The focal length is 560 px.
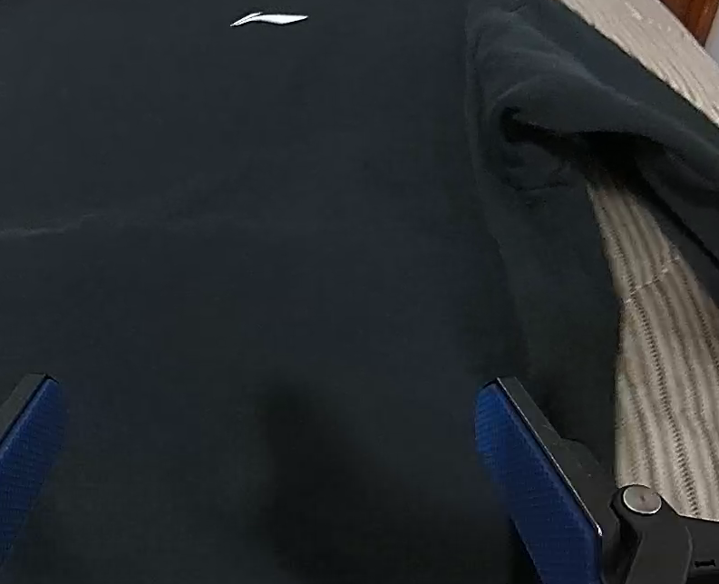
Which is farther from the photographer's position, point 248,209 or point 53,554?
point 248,209

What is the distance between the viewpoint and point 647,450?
0.180m

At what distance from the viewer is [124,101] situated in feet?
0.851

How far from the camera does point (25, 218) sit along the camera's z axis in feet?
0.692

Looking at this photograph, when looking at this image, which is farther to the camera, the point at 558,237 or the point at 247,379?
the point at 558,237

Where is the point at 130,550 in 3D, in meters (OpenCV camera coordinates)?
(-0.063, 0.078, 0.141)

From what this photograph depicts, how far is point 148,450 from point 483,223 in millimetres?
150

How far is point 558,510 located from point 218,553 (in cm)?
10.1

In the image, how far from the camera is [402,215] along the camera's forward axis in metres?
0.221

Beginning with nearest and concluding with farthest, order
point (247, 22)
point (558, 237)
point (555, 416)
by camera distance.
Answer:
point (555, 416)
point (558, 237)
point (247, 22)

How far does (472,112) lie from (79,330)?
0.198 meters

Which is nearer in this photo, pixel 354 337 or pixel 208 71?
pixel 354 337

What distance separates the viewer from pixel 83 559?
138 mm

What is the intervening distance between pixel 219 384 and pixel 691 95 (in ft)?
1.131

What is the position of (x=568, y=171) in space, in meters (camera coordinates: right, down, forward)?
(0.096, -0.051, 0.236)

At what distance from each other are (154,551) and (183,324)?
0.078m

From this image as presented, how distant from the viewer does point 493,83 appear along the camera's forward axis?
237 millimetres

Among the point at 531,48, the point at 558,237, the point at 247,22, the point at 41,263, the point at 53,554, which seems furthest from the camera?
the point at 247,22

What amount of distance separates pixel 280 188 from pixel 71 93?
0.143 m

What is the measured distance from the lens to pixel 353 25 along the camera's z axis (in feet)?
0.999

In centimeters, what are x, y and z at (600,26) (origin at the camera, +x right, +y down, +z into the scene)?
(18.5, -18.6, 35.2)

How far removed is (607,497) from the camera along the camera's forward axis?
8.0cm

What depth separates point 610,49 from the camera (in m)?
0.299
